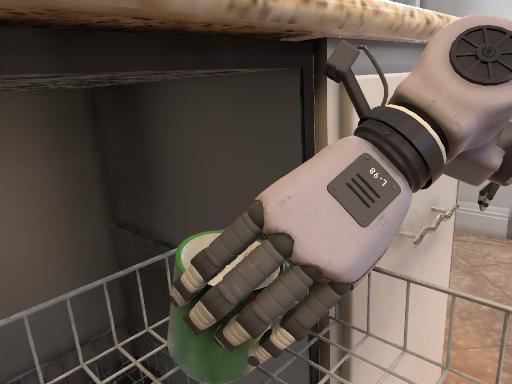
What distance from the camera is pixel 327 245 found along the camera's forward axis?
0.21 metres

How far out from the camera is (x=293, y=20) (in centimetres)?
31.5

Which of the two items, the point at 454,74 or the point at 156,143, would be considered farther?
the point at 156,143

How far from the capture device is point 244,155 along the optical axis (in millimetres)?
501

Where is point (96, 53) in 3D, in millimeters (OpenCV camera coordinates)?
(-106, -92, 250)

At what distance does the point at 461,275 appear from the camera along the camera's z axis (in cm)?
158.2

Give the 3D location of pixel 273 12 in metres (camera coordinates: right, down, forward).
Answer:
(0.014, -0.139, 0.292)

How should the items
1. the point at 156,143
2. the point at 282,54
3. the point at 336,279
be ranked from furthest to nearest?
the point at 156,143 → the point at 282,54 → the point at 336,279

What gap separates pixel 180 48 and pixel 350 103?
216 mm

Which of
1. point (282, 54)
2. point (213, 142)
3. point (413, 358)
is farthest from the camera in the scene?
point (413, 358)

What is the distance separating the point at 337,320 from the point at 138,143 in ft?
1.52

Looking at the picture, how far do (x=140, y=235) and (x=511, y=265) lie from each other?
5.319ft

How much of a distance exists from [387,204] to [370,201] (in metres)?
0.01

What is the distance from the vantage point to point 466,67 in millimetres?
238

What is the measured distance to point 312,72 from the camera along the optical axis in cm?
42.1

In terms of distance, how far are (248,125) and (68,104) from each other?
1.515ft

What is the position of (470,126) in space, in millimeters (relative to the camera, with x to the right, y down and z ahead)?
(132, -40, 233)

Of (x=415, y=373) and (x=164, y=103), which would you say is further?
(x=415, y=373)

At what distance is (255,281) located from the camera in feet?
0.69

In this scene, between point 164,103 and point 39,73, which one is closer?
point 39,73

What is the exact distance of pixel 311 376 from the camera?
1.704ft

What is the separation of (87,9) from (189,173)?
399mm

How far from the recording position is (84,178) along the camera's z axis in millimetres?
796
